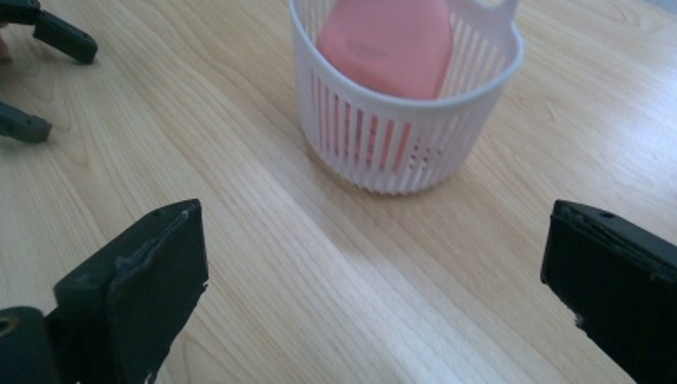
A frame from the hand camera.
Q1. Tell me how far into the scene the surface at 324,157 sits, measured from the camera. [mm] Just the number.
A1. 234

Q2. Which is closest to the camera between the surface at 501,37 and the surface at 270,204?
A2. surface at 501,37

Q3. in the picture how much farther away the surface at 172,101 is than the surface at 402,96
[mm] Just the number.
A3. 98

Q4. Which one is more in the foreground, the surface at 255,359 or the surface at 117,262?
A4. surface at 117,262

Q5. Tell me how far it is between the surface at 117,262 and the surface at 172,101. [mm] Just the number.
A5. 249

